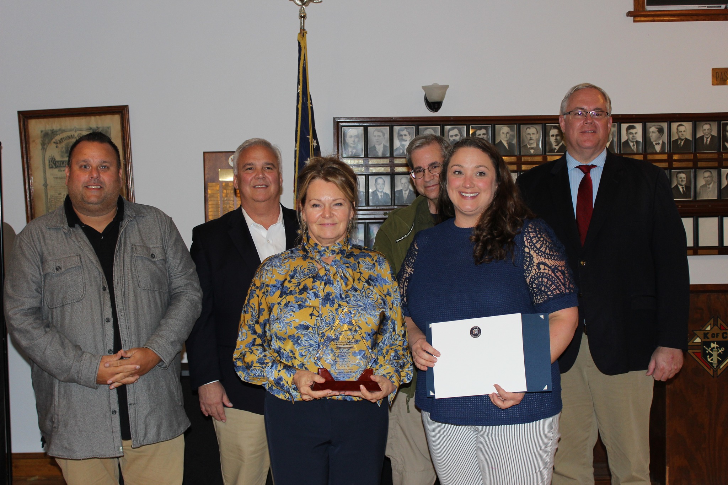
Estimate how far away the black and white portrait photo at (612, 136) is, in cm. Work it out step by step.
Opposite edges: (612, 123), (612, 153)
True size ≈ 20.5 cm
Size in the image = 153 − 123 = 30 px
Focal length ≈ 530 px
Distance from the camera = focal length × true size ÷ size in the image = 530 × 20.5 ÷ 30 = 362.2 cm
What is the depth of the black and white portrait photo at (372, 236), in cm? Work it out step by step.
Opposite edges: (378, 222), (368, 247)
True size ≈ 19.0 cm
Size in the image = √((378 − 368)² + (247 − 222)²) = 27 px
Distance from the camera = focal length × true size ÷ size in the image = 530 × 19.0 ÷ 27 = 373.0 cm
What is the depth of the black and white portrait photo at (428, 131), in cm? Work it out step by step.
Opposite edges: (418, 130), (440, 130)
True size ≈ 15.0 cm
Size in the image = 440 − 418 = 22 px
Distance from the camera = focal length × true size ÷ size in the image = 530 × 15.0 ÷ 22 = 361.4 cm
